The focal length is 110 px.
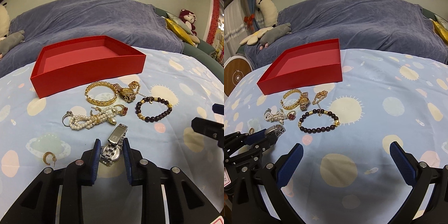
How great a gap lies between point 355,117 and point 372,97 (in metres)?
0.060

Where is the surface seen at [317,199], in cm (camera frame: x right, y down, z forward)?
(-3.0, 12.1, 10.9)

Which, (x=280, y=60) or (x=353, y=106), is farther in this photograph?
(x=280, y=60)

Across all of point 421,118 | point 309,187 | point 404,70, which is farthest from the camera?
point 404,70

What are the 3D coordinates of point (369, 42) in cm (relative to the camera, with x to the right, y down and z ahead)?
(24.1, -53.8, 65.6)

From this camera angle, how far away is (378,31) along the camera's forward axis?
2.014ft

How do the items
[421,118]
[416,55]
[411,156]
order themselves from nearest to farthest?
[411,156], [421,118], [416,55]

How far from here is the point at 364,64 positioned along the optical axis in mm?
277

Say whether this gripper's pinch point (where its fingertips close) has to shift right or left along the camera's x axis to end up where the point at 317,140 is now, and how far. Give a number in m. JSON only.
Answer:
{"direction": "left", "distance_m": 0.044}

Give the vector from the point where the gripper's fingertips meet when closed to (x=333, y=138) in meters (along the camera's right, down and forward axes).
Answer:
(-0.017, 0.006, 0.036)

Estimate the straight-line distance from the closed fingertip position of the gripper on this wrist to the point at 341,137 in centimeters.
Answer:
3.6

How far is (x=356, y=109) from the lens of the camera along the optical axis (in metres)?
0.192

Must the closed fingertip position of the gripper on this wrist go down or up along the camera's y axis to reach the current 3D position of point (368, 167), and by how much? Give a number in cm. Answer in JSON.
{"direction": "down", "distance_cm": 4.1}

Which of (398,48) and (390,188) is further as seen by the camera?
(398,48)

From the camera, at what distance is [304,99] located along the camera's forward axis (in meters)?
0.212

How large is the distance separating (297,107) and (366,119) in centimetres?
14.2

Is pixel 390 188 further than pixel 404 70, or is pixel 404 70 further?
pixel 404 70

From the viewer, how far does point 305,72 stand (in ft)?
0.733

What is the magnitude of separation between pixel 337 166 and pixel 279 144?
4.43 inches

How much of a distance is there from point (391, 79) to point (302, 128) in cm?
22.9

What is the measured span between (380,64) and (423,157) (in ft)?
0.864

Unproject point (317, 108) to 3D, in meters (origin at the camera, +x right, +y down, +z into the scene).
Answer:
(-0.038, -0.008, 0.209)

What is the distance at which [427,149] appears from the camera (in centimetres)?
12.0

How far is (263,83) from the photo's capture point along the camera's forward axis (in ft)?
0.765

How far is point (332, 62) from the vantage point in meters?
0.313

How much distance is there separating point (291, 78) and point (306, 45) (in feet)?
0.780

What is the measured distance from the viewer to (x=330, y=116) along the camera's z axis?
0.630 feet
